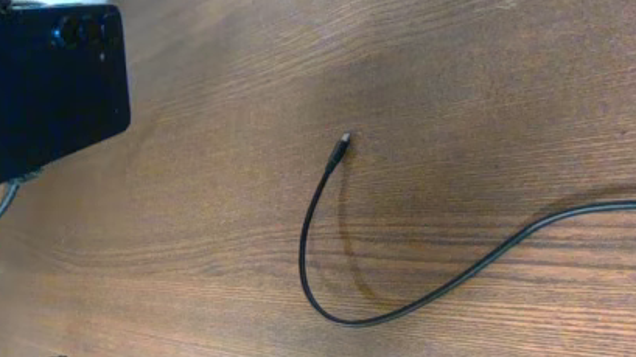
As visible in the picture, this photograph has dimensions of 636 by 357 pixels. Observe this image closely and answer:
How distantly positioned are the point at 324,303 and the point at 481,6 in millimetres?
227

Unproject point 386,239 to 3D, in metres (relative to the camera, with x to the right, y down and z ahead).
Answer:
(0.045, 0.041, 0.334)

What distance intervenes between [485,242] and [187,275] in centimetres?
29.0

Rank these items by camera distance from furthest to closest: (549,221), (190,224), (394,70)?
1. (190,224)
2. (394,70)
3. (549,221)

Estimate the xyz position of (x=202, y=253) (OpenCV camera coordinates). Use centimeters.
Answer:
(-10.6, 7.0, 46.5)

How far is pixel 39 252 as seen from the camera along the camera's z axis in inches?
28.67

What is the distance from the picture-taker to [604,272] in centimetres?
24.4

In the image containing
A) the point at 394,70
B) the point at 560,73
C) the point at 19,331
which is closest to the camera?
the point at 560,73

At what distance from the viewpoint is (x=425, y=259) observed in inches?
12.26

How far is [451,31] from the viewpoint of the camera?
346mm

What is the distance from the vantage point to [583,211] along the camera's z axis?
257 millimetres

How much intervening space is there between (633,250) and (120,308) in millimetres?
483

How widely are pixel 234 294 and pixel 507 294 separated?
23.1cm

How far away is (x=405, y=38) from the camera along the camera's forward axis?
0.372m

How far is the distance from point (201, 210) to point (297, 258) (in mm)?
142

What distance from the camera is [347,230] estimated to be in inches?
14.11

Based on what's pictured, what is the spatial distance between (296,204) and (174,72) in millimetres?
283

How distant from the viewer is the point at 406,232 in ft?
1.068

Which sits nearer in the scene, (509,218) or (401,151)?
(509,218)

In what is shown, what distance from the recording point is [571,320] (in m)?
0.248

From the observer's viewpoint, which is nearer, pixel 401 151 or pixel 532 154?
pixel 532 154

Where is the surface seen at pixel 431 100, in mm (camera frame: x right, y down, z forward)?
(76, -52, 341)
